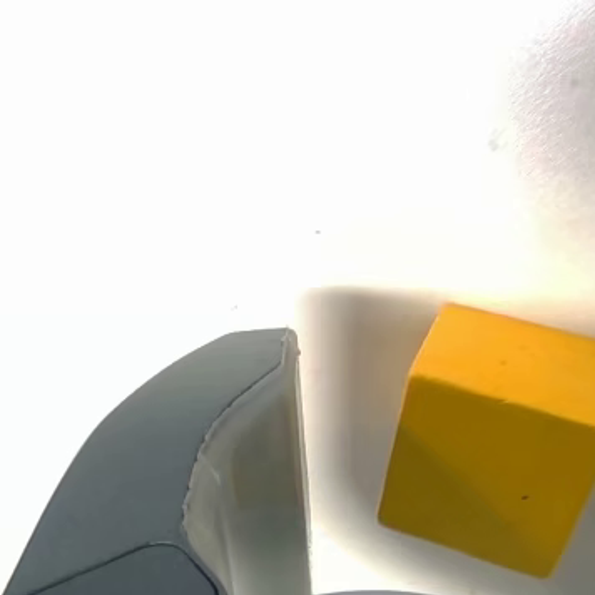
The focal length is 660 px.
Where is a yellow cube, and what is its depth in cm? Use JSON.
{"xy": [505, 433], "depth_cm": 12.7}
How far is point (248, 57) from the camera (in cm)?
14.8
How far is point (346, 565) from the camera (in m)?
0.214
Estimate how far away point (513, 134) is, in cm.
13.5
